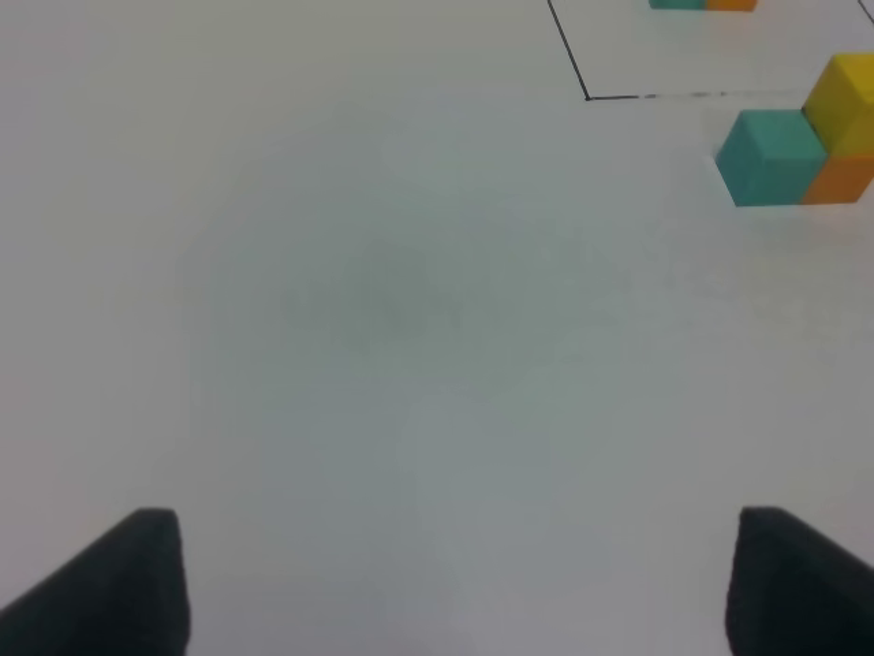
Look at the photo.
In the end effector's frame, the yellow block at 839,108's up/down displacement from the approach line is 0.009 m up.
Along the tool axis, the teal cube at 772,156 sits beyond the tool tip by 0.367 m.
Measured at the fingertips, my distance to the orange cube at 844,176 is 0.448 m.
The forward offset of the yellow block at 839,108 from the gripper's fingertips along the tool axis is 0.370 m.
